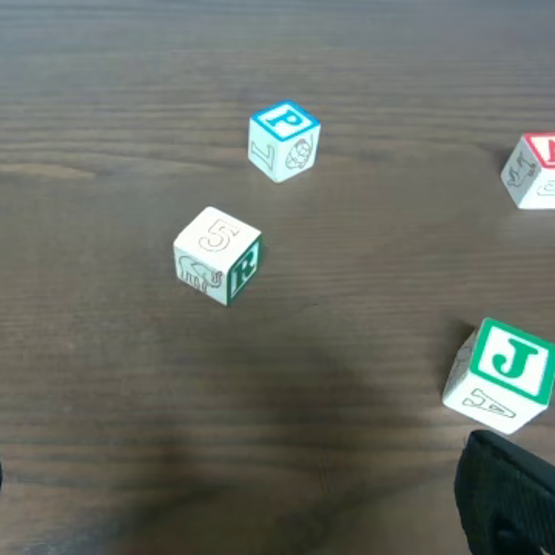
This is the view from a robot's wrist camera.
Prompt: For my lab report, what is the width of the block seen at 284,128 in m?
Response: It measures about 0.039 m.

Prompt: Along the viewing direction, how far away is the block seen at 284,128 in m?
Response: The camera is 0.279 m from the block seen at 284,128.

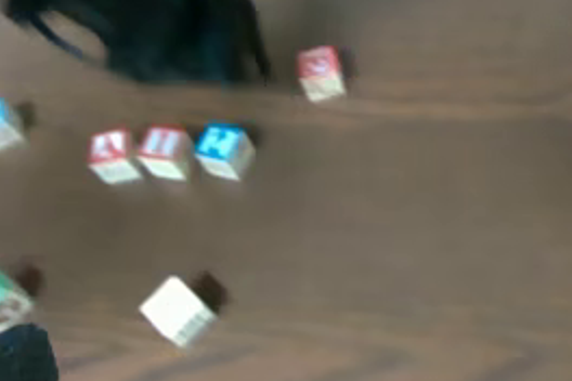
Prompt: Along the viewing direction, how far away is the block seen at 224,152 in m?
Response: The camera is 0.536 m from the block seen at 224,152.

